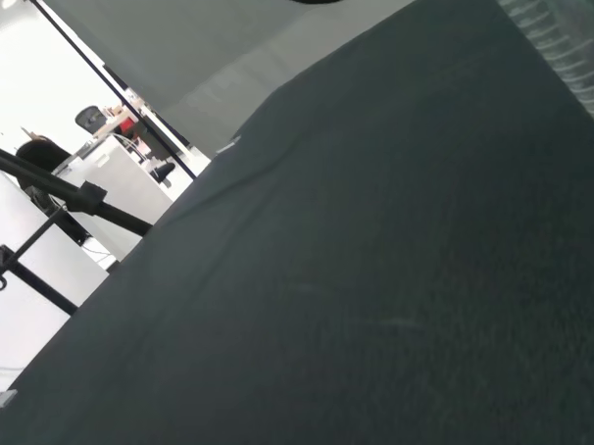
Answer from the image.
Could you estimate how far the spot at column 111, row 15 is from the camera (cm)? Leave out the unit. 190.6
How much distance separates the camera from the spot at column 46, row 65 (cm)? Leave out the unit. 659.6
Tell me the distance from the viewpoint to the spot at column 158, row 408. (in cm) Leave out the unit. 34.5
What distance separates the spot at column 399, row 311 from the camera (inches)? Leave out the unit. 10.3
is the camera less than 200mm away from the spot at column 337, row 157 Nope.
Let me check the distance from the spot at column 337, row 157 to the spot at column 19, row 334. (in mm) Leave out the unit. 2004
